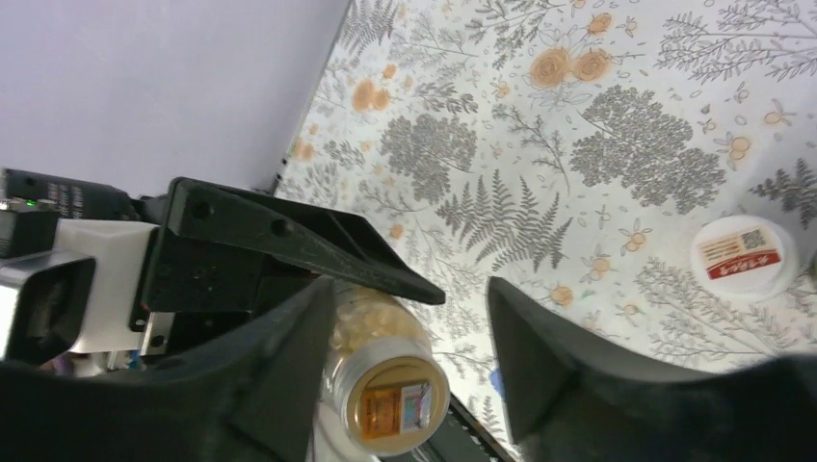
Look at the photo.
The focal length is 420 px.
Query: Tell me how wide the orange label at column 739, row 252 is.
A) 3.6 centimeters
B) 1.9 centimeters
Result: B
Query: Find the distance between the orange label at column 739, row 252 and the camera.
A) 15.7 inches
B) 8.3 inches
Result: B
